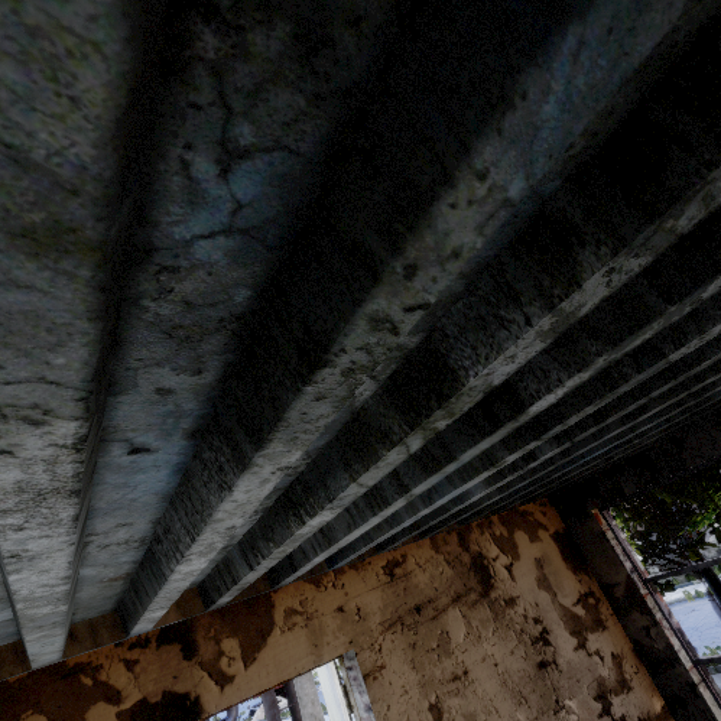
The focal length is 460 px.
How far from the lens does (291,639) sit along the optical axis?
12.0 feet

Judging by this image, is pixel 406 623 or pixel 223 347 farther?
pixel 406 623

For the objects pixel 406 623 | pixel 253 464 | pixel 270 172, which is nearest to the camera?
pixel 270 172

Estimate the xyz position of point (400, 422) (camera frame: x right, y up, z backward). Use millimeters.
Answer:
(126, -193, -1473)

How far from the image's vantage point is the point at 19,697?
2.79 m

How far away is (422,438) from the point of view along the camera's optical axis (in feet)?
5.10

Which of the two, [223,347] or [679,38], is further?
[223,347]

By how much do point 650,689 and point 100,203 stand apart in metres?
6.62

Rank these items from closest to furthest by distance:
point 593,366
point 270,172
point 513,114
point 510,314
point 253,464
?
1. point 513,114
2. point 270,172
3. point 510,314
4. point 253,464
5. point 593,366

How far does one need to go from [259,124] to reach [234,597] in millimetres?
3708

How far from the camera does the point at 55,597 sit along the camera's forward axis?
1601mm

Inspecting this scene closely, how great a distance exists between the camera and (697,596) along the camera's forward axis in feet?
66.4

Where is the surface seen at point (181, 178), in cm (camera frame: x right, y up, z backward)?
(-25, 25, -62)

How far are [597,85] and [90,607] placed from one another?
3373mm

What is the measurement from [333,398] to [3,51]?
79 centimetres

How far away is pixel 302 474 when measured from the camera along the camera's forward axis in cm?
196

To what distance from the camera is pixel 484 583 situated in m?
4.79

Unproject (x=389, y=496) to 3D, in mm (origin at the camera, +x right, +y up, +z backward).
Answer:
(144, -688, -2395)

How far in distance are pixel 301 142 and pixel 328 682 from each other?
5670mm

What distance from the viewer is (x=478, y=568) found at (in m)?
4.85

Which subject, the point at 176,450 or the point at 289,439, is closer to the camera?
the point at 289,439

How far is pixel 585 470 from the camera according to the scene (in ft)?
15.9

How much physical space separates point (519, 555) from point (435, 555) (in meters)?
1.12
